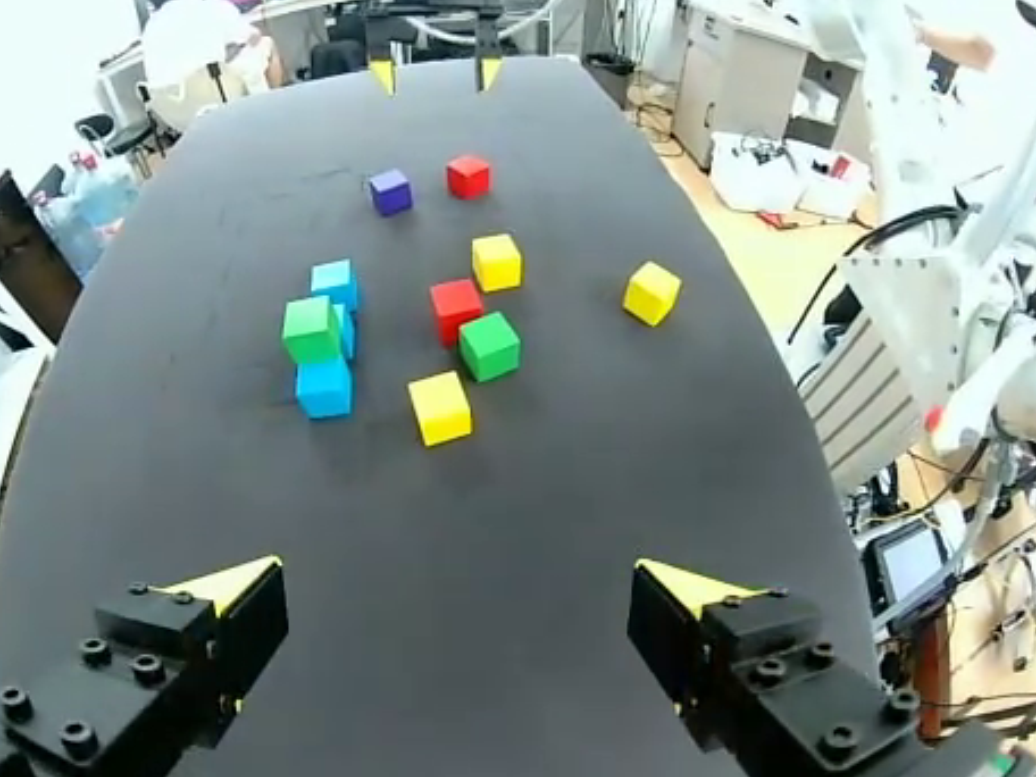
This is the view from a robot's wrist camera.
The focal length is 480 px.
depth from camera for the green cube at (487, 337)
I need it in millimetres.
~309 millimeters
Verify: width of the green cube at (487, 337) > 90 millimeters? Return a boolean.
false
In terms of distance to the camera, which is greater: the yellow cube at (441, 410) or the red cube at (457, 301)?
the red cube
